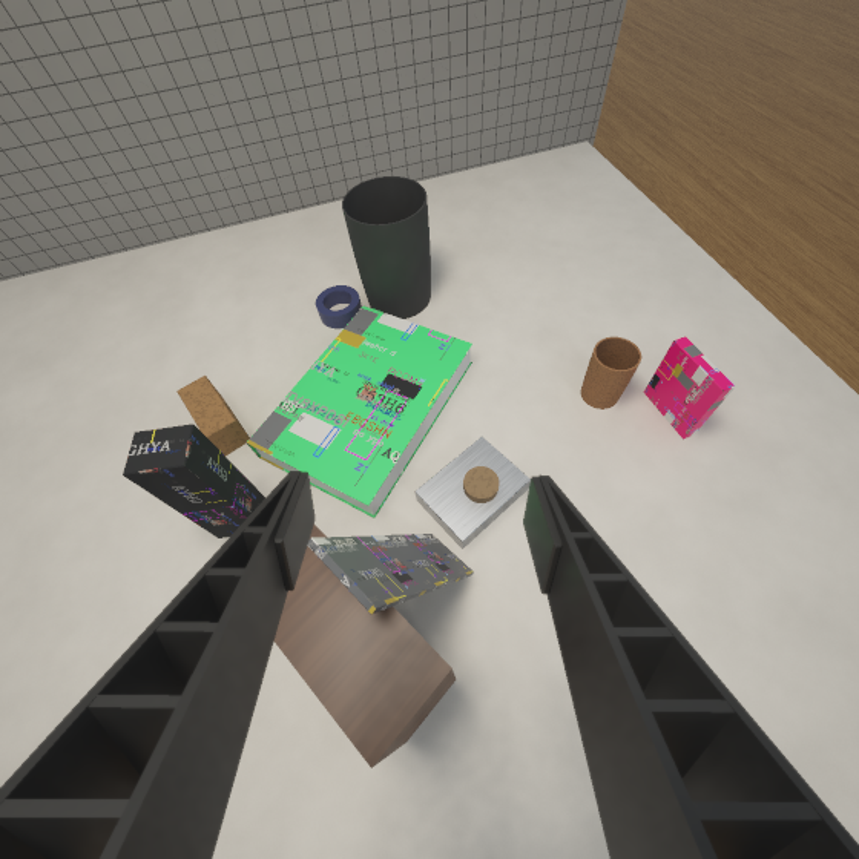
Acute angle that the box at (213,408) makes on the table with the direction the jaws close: 51°
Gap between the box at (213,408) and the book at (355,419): 18 millimetres
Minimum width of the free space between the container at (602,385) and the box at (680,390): 21 millimetres
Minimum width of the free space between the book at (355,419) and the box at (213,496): 28 millimetres
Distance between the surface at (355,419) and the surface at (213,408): 129 millimetres
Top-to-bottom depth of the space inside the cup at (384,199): 114 millimetres
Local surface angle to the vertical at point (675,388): 0°
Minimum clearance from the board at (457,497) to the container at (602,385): 104 millimetres
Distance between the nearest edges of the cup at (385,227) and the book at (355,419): 15 millimetres
